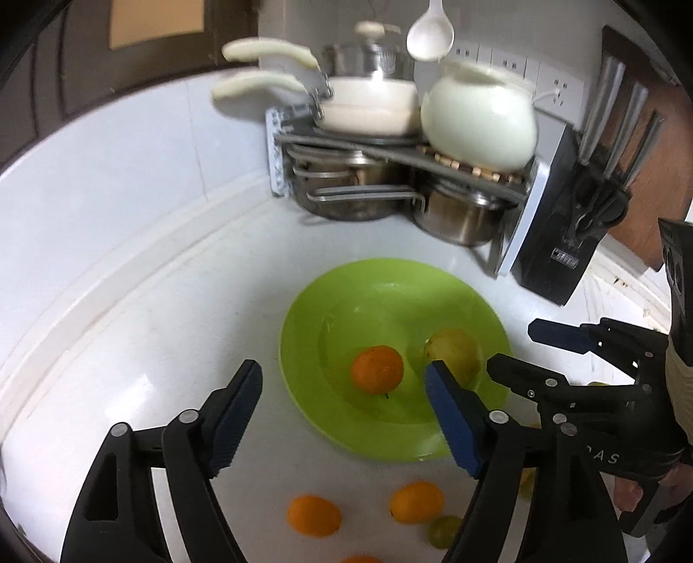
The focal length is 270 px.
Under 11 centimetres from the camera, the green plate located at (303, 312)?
no

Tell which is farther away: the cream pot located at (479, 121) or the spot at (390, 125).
the spot at (390, 125)

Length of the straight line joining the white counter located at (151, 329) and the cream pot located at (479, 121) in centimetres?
about 42.9 centimetres

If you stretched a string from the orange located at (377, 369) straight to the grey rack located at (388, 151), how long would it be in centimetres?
about 25.6 centimetres

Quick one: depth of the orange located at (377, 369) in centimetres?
about 19.0 centimetres

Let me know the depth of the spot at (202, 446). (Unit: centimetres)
about 6.4 centimetres

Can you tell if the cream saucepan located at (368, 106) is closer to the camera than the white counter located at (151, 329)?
no

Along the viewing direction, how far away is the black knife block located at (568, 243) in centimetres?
about 24.7 centimetres

